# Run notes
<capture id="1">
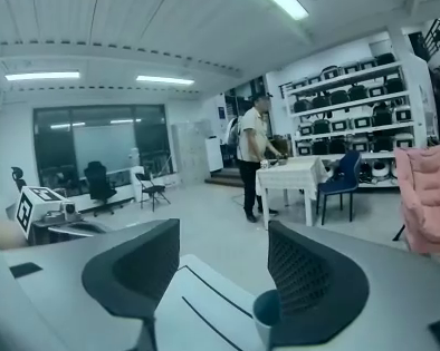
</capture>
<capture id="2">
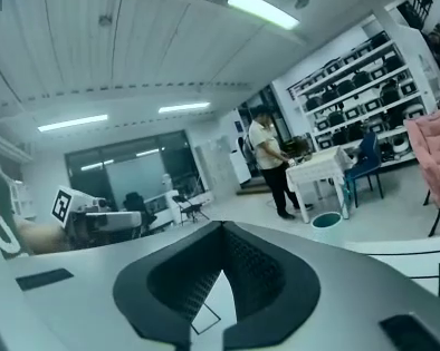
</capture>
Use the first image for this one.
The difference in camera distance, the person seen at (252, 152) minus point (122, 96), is -166 centimetres.
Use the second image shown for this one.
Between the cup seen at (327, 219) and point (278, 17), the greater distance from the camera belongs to point (278, 17).
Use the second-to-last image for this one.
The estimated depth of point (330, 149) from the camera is 252 centimetres.
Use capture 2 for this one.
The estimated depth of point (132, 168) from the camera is 444 centimetres.
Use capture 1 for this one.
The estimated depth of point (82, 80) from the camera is 267 centimetres.
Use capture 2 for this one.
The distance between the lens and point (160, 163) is 487 centimetres.
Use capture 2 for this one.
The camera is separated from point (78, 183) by 367 centimetres.
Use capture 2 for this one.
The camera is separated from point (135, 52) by 176 centimetres.
